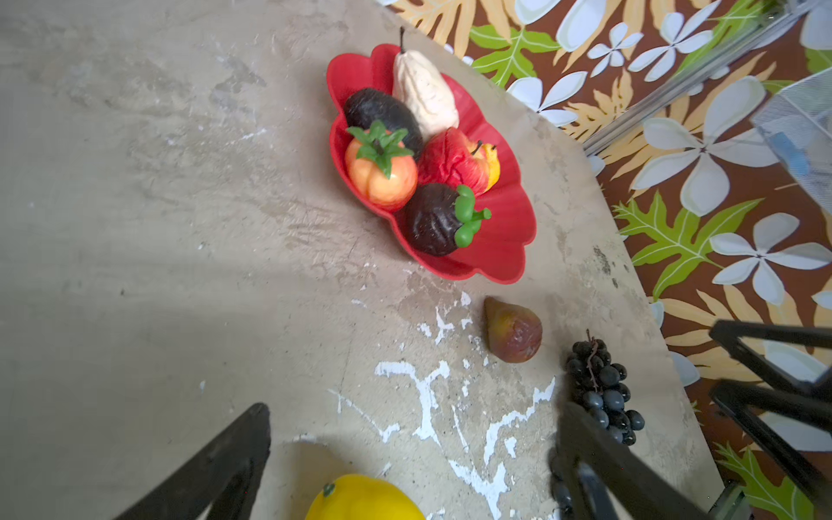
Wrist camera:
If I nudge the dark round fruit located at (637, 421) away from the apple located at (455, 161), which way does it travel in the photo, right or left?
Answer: Right.
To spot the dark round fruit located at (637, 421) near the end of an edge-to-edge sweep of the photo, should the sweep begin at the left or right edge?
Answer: Left.
